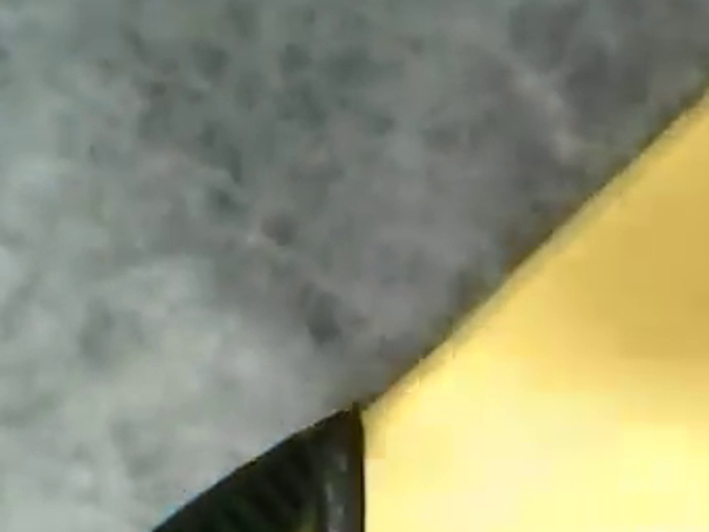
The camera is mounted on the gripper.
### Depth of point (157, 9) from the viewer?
4.5 inches.

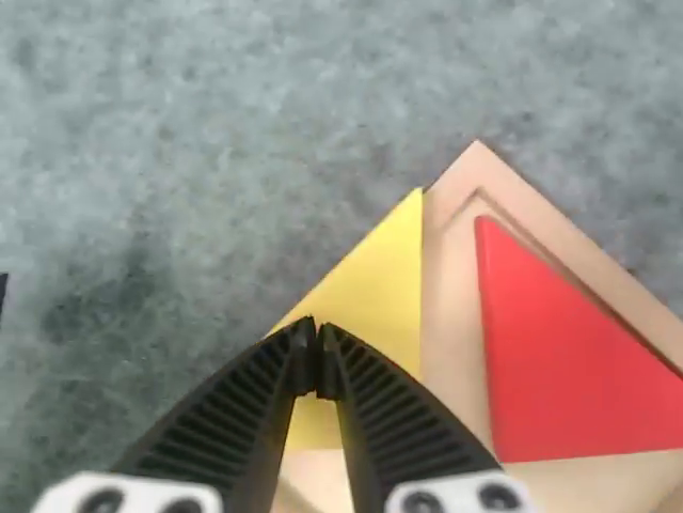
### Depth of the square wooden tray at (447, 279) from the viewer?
5.3 inches.

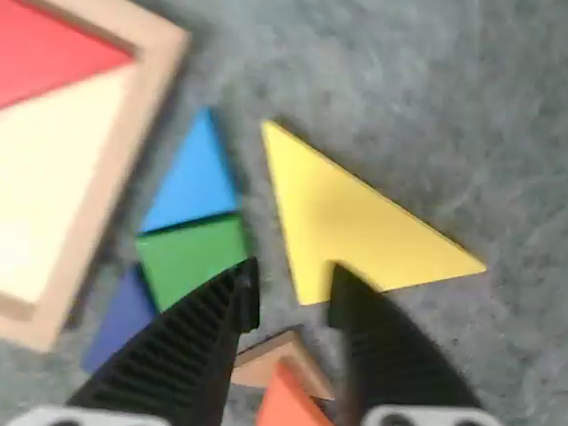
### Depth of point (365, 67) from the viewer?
5.8 inches.

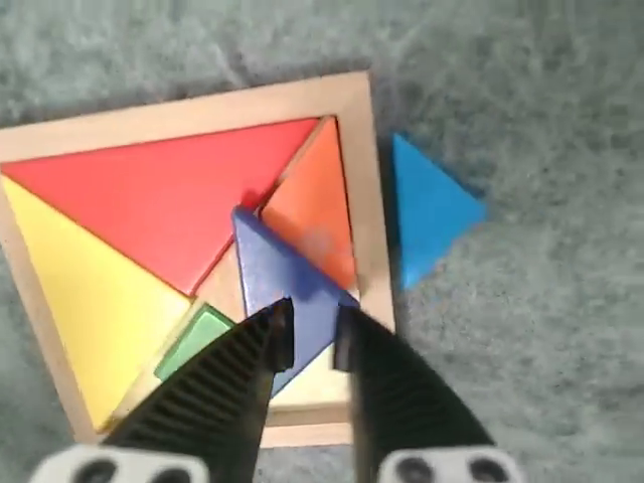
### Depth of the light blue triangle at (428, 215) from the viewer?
5.1 inches.

